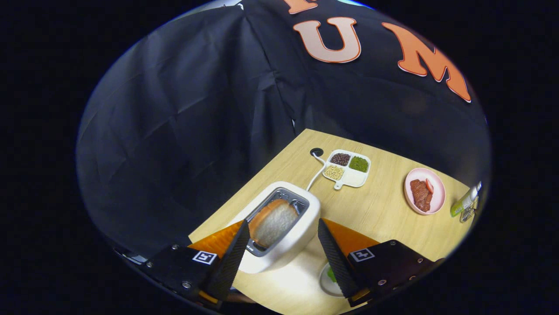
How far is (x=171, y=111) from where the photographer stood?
1.592 feet

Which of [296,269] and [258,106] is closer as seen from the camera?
[296,269]

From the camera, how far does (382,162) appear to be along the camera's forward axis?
0.453 m

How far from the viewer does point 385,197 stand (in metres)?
0.351

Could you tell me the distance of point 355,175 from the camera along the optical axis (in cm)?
42.7

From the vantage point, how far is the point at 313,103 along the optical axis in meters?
0.783

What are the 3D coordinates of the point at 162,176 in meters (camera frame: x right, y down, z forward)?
(-0.641, 0.080, 0.557)

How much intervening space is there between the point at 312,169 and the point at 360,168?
175mm

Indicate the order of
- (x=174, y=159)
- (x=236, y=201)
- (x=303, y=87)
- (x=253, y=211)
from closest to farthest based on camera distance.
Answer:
(x=253, y=211)
(x=236, y=201)
(x=174, y=159)
(x=303, y=87)

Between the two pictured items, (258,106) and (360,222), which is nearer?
(360,222)

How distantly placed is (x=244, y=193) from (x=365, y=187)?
1.377 feet

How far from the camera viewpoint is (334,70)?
1.651 ft

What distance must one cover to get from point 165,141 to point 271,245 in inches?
27.79

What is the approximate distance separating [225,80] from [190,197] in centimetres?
79.4

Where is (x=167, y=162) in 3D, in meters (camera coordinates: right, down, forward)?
(-0.598, -0.005, 0.562)

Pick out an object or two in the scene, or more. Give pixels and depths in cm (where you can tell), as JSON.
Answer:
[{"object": "white divided tray", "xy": [349, 177], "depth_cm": 43.1}, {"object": "green bottle", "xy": [465, 201]}, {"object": "pink plate", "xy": [436, 194]}, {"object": "pale plate", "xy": [326, 283]}, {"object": "wooden table", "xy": [384, 205], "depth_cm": 33.5}, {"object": "white toaster", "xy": [294, 228], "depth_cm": 20.6}]

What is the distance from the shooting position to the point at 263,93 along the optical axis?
2.517ft

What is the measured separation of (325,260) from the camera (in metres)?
0.269
